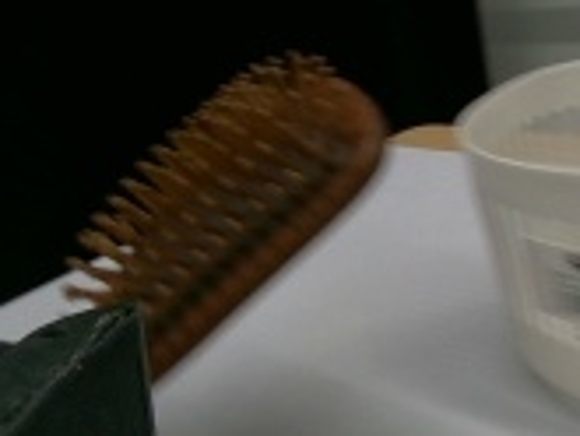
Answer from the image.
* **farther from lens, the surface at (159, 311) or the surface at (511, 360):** the surface at (511, 360)
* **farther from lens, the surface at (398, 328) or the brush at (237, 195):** the surface at (398, 328)
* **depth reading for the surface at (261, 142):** 25 centimeters
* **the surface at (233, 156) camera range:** 25 centimeters
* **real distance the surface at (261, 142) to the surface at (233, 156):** 1 centimeter
